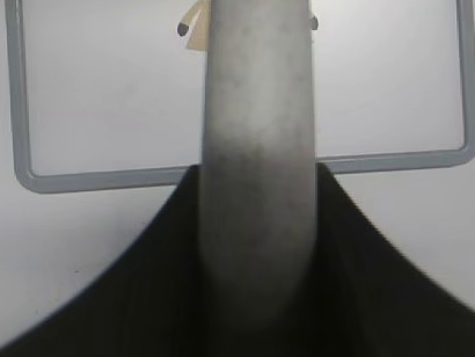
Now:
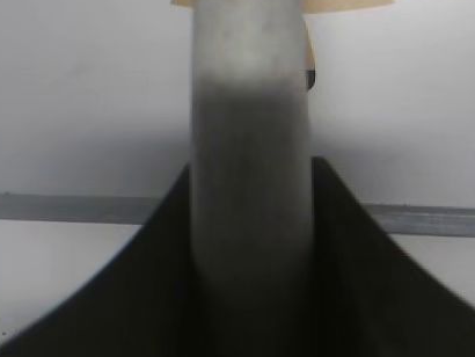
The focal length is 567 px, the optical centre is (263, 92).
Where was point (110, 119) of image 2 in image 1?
[150, 120]
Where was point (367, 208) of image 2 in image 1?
[307, 160]
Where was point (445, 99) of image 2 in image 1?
[345, 94]
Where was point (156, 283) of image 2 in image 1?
on the gripper
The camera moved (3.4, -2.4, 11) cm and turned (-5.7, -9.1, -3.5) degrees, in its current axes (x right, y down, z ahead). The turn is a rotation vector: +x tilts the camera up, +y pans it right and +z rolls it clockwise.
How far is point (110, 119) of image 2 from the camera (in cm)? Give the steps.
Match in image 1: (150, 120)
Lens distortion: small
With the camera's turn undone = (150, 120) rotated by (5.7, 9.1, 3.5) degrees = (242, 59)
Disparity in x = 242 - 110 = 132 px
Pixels from centre = 242 - 263 = -21 px
Depth = (focal length × move right - pixels from centre × move ahead) / disparity = (567 × 3.4 - (-21) × 11) / 132 = (1927.8 - (-231)) / 132 = 2158.8 / 132 = 16.4 cm
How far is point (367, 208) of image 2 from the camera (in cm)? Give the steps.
Match in image 1: (307, 160)
Lens distortion: small
With the camera's turn undone = (307, 160) rotated by (5.7, 9.1, 3.5) degrees = (396, 110)
Disparity in y = 110 - 208 = -98 px
Pixels from centre = 110 - 92 = 18 px
Depth = (focal length × move down - pixels from centre × move ahead) / disparity = (567 × (-2.4) - 18 × 11) / (-98) = (-1360.8 - 198) / (-98) = -1558.8 / (-98) = 15.9 cm
